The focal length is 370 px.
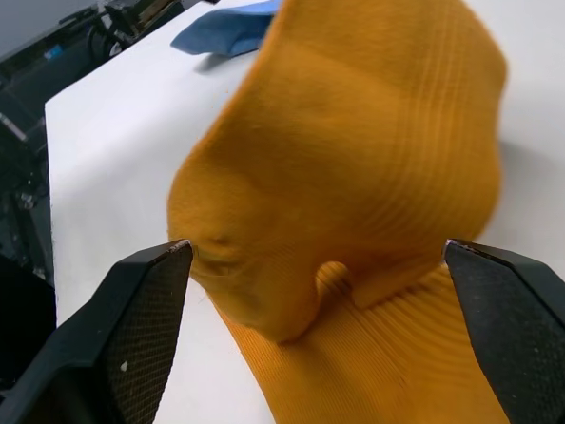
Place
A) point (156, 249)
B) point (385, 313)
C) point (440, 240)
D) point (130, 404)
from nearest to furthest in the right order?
point (130, 404)
point (156, 249)
point (440, 240)
point (385, 313)

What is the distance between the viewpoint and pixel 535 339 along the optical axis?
0.07 m

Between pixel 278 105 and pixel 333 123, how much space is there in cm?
1.4

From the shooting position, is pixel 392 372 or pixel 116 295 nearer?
pixel 116 295

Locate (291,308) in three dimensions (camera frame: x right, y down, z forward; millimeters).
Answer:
(3, 33, 129)

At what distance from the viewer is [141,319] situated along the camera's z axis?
0.224 ft

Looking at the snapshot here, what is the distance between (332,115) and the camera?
92 millimetres

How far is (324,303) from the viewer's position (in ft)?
0.49

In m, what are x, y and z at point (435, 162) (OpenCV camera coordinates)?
(0.040, -0.013, 0.098)

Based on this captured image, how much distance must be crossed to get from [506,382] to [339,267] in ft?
0.28

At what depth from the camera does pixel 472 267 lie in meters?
0.09

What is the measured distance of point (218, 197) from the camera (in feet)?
0.33

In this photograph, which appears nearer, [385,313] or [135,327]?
[135,327]

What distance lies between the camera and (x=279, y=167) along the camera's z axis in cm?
9.4

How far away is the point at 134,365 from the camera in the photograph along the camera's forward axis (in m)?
0.07

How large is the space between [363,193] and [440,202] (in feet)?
0.07

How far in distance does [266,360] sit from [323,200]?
0.08 metres

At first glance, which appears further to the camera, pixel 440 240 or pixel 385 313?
pixel 385 313

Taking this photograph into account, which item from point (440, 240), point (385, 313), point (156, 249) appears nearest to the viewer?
point (156, 249)

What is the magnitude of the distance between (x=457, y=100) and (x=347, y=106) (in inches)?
1.41

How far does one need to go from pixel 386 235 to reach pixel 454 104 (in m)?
0.04

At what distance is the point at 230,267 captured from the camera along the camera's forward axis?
10.7 centimetres

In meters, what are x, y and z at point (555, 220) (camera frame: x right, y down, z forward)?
(0.105, 0.003, 0.141)
